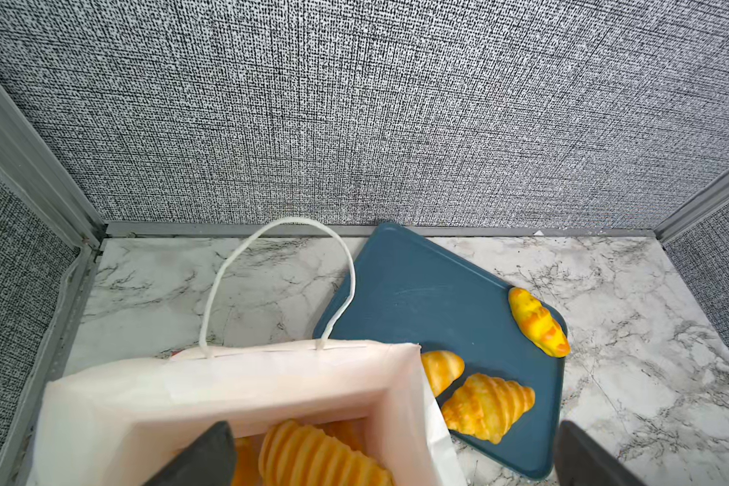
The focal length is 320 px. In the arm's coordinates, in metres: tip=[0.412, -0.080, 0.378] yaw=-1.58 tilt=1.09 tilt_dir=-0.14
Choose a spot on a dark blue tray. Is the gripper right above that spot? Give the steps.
Dark blue tray: at (427, 300)
Going straight down, the gripper lands at: (321, 472)
Gap right in the picture: about 0.156 m
Gap up in the picture: about 0.227 m
Picture right, in the arm's axes = (cos(yaw), sin(yaw)) = (cos(-1.58), sin(-1.58)) = (-0.009, -1.000)
Picture up, in the arm's axes = (-sin(yaw), cos(yaw)) = (1.000, -0.009)
Move = gap right * picture right + gap up * picture up = 0.156 * (-0.009, -1.000) + 0.227 * (1.000, -0.009) = (0.226, -0.158) m
Goal = tip + move = (0.412, -0.080) + (0.226, -0.158) = (0.638, -0.238) m
Length of the move = sqrt(0.226^2 + (-0.158)^2) = 0.276 m
Lined up (within 0.02 m)? 0.276 >= 0.02, so no
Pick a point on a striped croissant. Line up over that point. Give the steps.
Striped croissant: at (488, 405)
Going straight down, the gripper lands at: (321, 472)
Gap right in the picture: about 0.209 m
Gap up in the picture: about 0.072 m
Picture right, in the arm's axes = (cos(yaw), sin(yaw)) = (cos(-1.58), sin(-1.58)) = (-0.009, -1.000)
Picture up, in the arm's axes = (-sin(yaw), cos(yaw)) = (1.000, -0.009)
Move = gap right * picture right + gap up * picture up = 0.209 * (-0.009, -1.000) + 0.072 * (1.000, -0.009) = (0.070, -0.210) m
Goal = tip + move = (0.412, -0.080) + (0.070, -0.210) = (0.482, -0.290) m
Length of the move = sqrt(0.070^2 + (-0.210)^2) = 0.221 m
Lined up before moving (within 0.02 m)? 0.221 >= 0.02, so no
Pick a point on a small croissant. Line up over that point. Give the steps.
Small croissant: at (443, 364)
Going straight down, the gripper lands at: (321, 472)
Gap right in the picture: about 0.156 m
Gap up in the picture: about 0.119 m
Picture right, in the arm's axes = (cos(yaw), sin(yaw)) = (cos(-1.58), sin(-1.58)) = (-0.009, -1.000)
Picture up, in the arm's axes = (-sin(yaw), cos(yaw)) = (1.000, -0.009)
Move = gap right * picture right + gap up * picture up = 0.156 * (-0.009, -1.000) + 0.119 * (1.000, -0.009) = (0.118, -0.157) m
Goal = tip + move = (0.412, -0.080) + (0.118, -0.157) = (0.530, -0.237) m
Length of the move = sqrt(0.118^2 + (-0.157)^2) = 0.196 m
Lined up before moving (within 0.02 m)? 0.196 >= 0.02, so no
